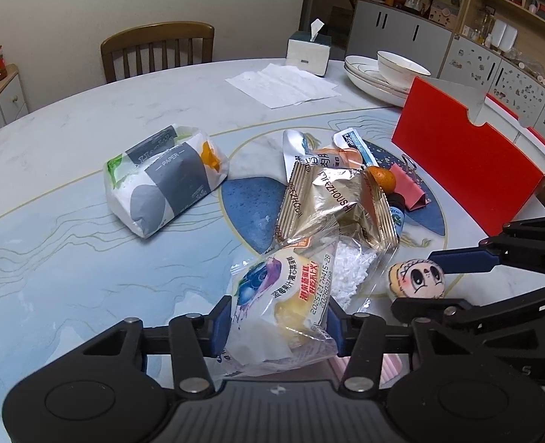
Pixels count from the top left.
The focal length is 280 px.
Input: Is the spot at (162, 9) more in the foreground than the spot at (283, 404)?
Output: No.
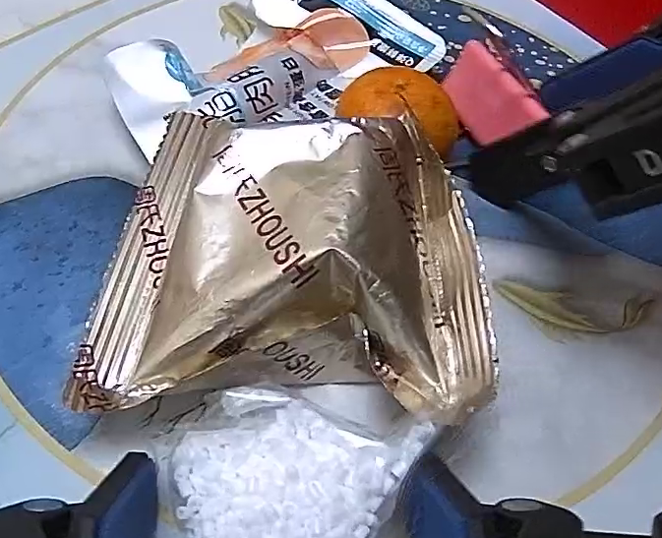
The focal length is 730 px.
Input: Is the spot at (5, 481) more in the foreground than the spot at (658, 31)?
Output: Yes.
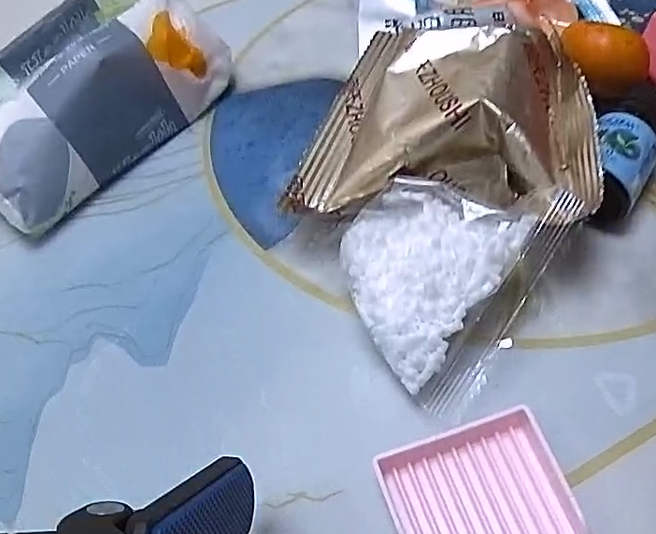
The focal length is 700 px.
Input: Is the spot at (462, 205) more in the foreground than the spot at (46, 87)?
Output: Yes.
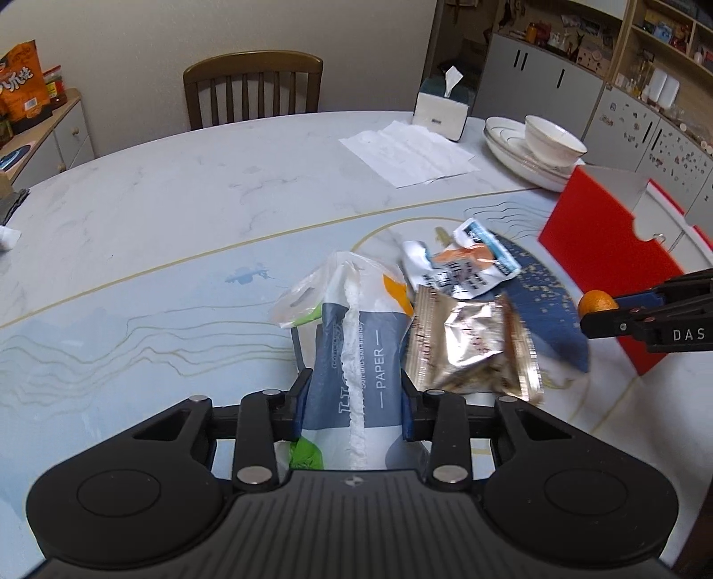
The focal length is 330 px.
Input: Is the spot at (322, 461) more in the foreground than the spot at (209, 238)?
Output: Yes.
